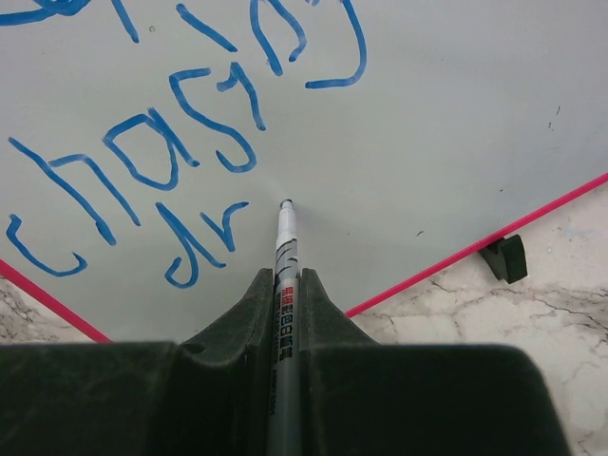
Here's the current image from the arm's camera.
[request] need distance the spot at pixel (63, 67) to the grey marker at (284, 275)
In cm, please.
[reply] ~11.6 centimetres.
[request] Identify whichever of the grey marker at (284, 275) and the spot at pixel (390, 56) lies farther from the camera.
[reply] The spot at pixel (390, 56).
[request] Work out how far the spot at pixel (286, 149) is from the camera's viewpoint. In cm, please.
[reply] ~17.7 centimetres.
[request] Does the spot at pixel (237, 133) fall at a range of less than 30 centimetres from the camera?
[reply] Yes.
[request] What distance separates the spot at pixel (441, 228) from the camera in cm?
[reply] ~22.0 centimetres.
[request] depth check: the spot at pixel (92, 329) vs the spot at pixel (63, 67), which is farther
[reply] The spot at pixel (92, 329).
